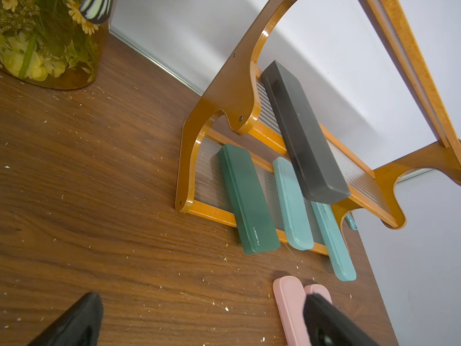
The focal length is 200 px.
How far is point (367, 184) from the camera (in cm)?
43.7
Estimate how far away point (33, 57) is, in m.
0.235
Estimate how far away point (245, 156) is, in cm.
39.9
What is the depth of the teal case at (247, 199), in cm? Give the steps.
Actual size ≈ 19.3 cm
Edge pixels: (231, 144), (263, 251)
Size in pixels = √((263 - 231)² + (251 - 144)²) = 112 px
Depth = focal length × actual size / size in pixels = 200 × 19.3 / 112 = 34.5 cm
